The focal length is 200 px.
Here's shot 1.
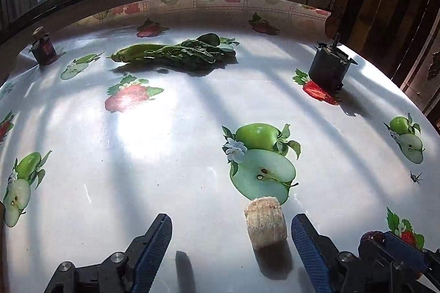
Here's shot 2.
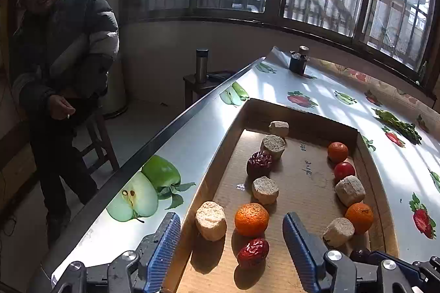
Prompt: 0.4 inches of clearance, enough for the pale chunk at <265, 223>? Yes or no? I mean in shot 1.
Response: No.

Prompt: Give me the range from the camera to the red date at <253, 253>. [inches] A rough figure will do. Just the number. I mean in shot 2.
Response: 6

